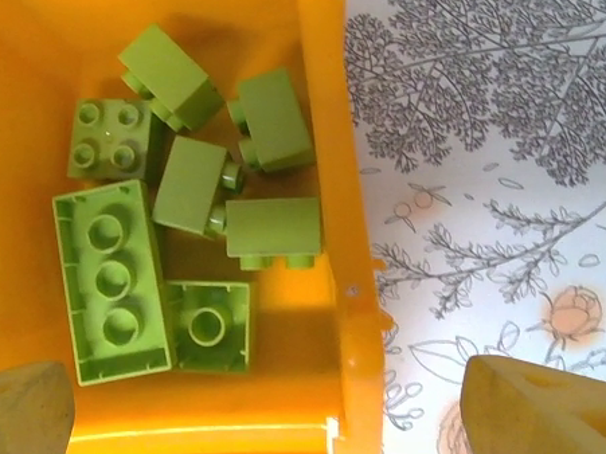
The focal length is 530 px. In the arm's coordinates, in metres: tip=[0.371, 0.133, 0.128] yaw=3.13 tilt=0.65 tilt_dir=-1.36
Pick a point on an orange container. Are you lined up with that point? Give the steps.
Orange container: at (354, 265)
Going straight down, the gripper lands at: (312, 330)
Offset right in the picture ≈ 0.017 m
Offset up in the picture ≈ 0.022 m
Picture right, in the arm's axes = (cos(yaw), sin(yaw)) = (cos(3.13), sin(3.13)) = (-1.000, 0.012)
Picture up, in the arm's axes = (-sin(yaw), cos(yaw)) = (-0.012, -1.000)
Move = offset right × picture right + offset up × picture up = 0.017 × (-1.000, 0.012) + 0.022 × (-0.012, -1.000) = (-0.017, -0.022) m
New position = tip + move = (0.371, 0.133) + (-0.017, -0.022) = (0.354, 0.111) m
Length of the move = √((-0.017)² + (-0.022)²) = 0.028 m
Lined up (within 0.02 m)? 0.028 ≥ 0.02, so no
